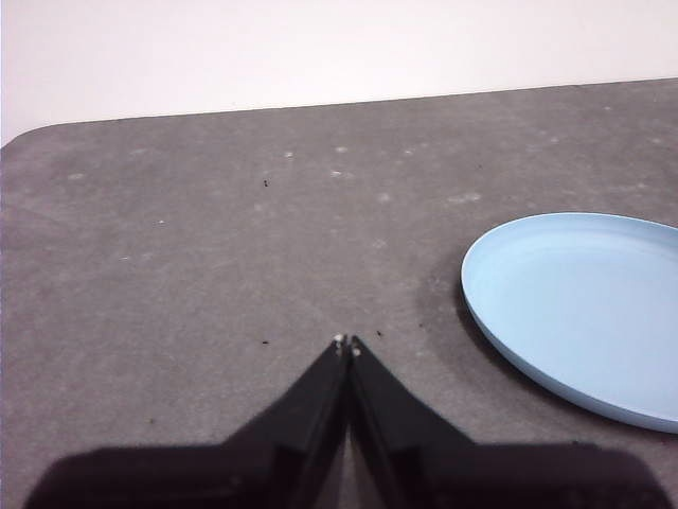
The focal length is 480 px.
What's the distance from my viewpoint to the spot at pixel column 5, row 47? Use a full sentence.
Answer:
In this image, the depth of the spot at pixel column 5, row 47 is roughly 63.7 centimetres.
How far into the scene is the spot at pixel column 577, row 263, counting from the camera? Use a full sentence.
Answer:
In camera coordinates, the spot at pixel column 577, row 263 has a depth of 35.9 centimetres.
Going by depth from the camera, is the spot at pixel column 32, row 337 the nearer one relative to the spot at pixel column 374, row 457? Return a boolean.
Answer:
false
